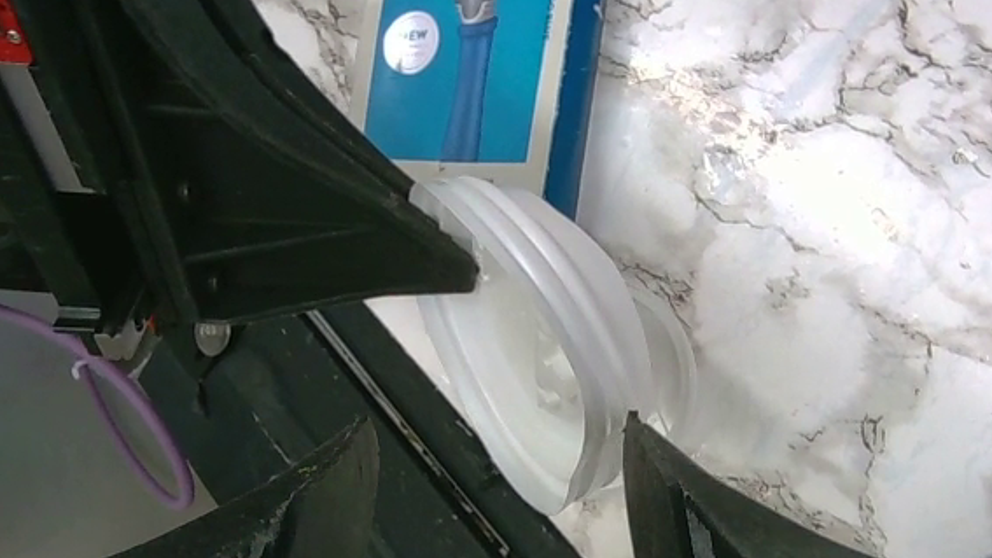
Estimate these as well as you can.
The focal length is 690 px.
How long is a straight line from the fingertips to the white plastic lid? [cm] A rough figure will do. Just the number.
6
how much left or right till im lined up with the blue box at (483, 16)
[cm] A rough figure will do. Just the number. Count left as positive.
+1
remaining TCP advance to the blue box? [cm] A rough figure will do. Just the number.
22
